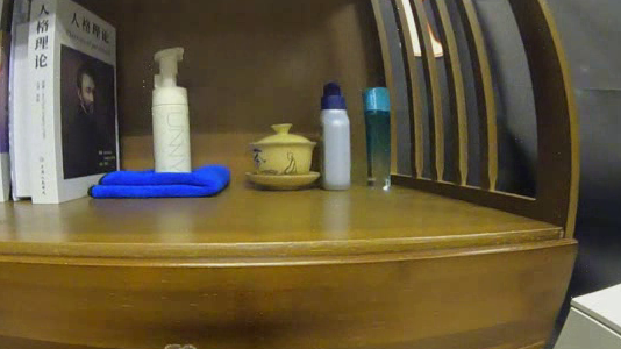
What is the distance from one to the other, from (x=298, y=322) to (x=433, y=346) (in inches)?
3.35

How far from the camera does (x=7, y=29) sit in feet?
1.170

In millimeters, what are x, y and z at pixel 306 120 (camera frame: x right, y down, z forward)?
(-3, -88, 544)

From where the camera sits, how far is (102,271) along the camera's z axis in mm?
151

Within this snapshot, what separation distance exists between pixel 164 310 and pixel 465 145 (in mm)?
332

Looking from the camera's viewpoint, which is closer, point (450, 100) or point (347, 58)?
point (450, 100)

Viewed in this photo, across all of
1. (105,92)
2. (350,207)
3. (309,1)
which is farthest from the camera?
(309,1)

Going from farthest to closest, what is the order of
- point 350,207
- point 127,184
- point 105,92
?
point 105,92, point 127,184, point 350,207

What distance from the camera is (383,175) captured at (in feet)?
1.560

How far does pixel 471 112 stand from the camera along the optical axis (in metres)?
0.368

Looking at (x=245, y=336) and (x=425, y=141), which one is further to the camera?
(x=425, y=141)

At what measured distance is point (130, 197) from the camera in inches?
13.60

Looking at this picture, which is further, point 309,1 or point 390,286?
point 309,1

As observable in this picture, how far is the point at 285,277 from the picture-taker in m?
0.168

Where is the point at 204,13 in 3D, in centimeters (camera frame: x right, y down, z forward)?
(-13.5, -28.1, 51.3)

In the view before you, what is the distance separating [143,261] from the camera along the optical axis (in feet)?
0.523

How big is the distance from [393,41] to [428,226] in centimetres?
40.3

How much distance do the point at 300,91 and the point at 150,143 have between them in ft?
0.758

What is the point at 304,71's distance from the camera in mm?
541

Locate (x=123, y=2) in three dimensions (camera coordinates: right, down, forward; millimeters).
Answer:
(-255, -319, 488)

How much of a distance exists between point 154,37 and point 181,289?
0.478 meters

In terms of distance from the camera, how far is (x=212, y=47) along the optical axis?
51.6 cm

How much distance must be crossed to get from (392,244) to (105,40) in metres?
0.464
